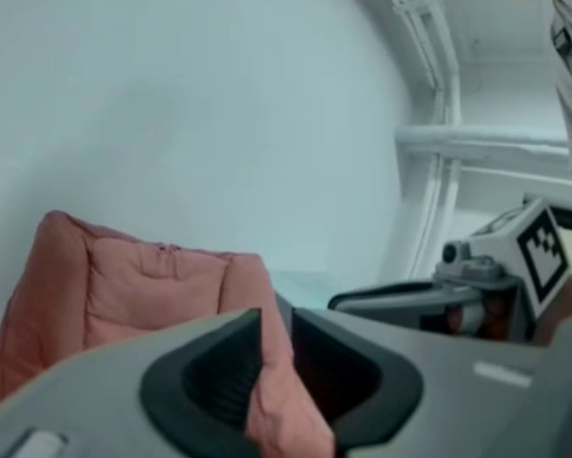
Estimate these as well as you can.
What's the straight distance from the surface at (253,230) over to the armchair at pixel (121,287)? Answer in centimeters.
62.3
How much deeper does the surface at (350,34) sit in the image than the armchair at pixel (121,287)? Answer in centimeters.
68.6
Give me the depth of the surface at (416,202). Answer in centimeters.
204.8
